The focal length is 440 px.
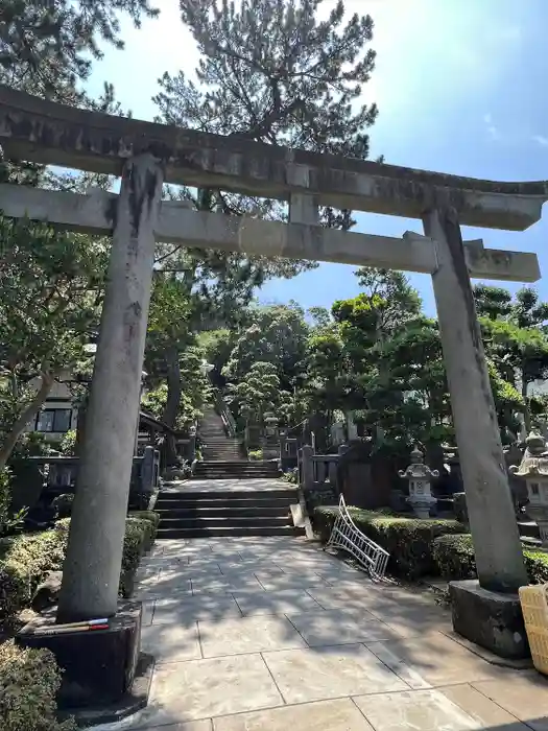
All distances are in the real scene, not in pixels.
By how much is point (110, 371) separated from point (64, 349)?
801 millimetres

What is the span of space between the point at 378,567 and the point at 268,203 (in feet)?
25.3

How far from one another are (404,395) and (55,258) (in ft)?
34.1

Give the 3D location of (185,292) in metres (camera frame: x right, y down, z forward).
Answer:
(-1.54, -1.26, 7.66)

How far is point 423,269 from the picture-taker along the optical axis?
16.7 feet

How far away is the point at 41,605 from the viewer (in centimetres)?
443

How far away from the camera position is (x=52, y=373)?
15.1 ft

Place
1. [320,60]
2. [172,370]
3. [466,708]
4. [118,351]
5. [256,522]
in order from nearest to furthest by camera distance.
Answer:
[466,708], [118,351], [320,60], [256,522], [172,370]

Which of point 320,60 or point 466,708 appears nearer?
point 466,708

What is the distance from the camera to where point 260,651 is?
159 inches

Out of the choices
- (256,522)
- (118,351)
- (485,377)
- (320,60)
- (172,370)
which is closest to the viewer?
(118,351)

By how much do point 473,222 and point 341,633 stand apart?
16.3ft

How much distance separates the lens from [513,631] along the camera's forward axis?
3814mm

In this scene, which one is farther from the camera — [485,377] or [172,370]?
[172,370]

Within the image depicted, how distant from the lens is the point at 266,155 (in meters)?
4.81

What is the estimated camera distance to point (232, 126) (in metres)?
9.36

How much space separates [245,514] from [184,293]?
6.45 m

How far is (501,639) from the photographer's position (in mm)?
3836

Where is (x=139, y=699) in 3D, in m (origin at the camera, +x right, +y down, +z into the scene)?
(-0.96, 2.37, 3.13)

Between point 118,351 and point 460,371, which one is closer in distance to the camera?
point 118,351

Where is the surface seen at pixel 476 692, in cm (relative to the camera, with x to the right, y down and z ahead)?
(149, 240, 324)

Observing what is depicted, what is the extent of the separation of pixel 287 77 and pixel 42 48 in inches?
176

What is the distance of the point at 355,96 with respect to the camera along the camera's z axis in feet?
30.7
